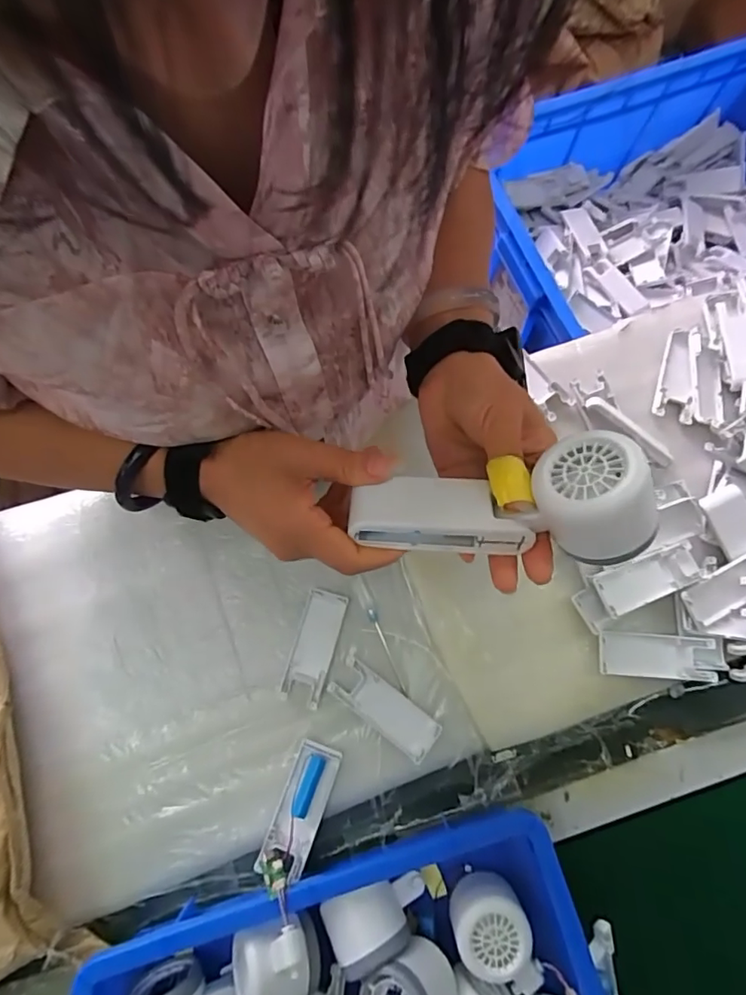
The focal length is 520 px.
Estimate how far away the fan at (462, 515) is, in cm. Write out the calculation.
Edges: (350, 500), (657, 500)
Physical size ≈ 17.2 cm
Size in the image = 657 − 350 = 307 px
Distance from the camera = focal length × physical size / size in the image = 520 × 17.2 / 307 = 29.1 cm
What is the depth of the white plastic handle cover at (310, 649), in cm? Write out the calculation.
Edges: (345, 596), (310, 709)
Physical size ≈ 11.3 cm
Size in the image = √((345 − 310)² + (709 − 596)²) = 118 px
Distance from the camera = focal length × physical size / size in the image = 520 × 11.3 / 118 = 49.8 cm
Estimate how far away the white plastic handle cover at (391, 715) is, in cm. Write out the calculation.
Edges: (330, 682), (424, 759)
Physical size ≈ 11.3 cm
Size in the image = √((424 − 330)² + (759 − 682)²) = 122 px
Distance from the camera = focal length × physical size / size in the image = 520 × 11.3 / 122 = 48.2 cm
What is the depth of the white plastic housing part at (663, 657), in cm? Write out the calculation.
Edges: (599, 654), (725, 660)
Physical size ≈ 11.8 cm
Size in the image = √((725 − 599)² + (660 − 654)²) = 126 px
Distance from the camera = focal length × physical size / size in the image = 520 × 11.8 / 126 = 48.7 cm
